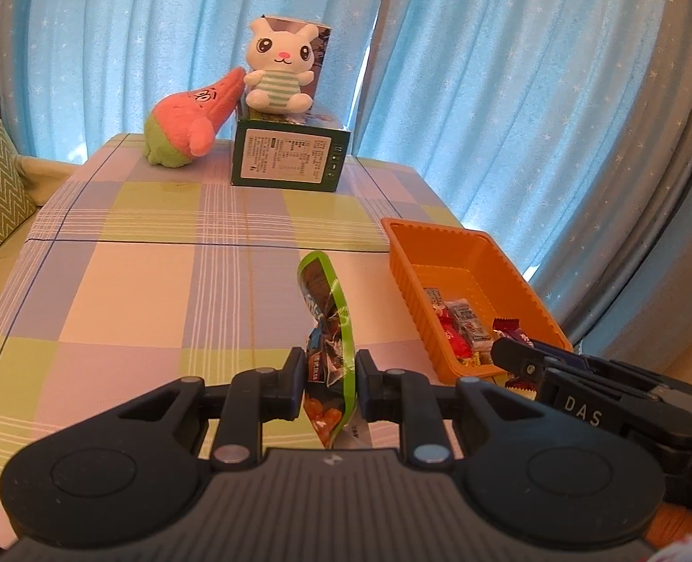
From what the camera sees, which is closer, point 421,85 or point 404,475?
point 404,475

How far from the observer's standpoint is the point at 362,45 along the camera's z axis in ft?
2.249

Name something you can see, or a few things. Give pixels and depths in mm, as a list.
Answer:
- green packet (330,332): 133 mm

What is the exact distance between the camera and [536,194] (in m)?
0.960

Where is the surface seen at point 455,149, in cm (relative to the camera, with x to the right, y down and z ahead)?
(32.5, -38.4, 91.8)

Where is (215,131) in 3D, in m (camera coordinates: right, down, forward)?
(-0.256, -0.296, 0.596)

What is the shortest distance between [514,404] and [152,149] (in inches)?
26.87

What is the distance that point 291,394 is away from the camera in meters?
0.095

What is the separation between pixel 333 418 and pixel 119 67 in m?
1.124

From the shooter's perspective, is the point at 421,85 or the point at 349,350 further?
the point at 421,85

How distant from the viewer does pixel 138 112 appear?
0.794 metres

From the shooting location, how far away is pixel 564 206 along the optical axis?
93.6cm

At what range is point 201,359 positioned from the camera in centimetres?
31.9

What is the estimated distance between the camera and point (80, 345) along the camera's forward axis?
0.904ft

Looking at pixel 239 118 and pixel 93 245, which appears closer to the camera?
pixel 93 245

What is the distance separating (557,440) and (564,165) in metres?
1.113

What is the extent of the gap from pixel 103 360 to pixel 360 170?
2.227ft

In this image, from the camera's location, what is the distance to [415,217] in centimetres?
67.0
